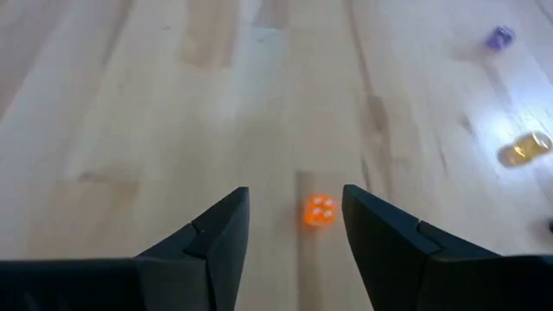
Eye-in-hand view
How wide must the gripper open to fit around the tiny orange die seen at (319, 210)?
1.8 cm
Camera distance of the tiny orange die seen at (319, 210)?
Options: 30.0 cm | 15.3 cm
15.3 cm
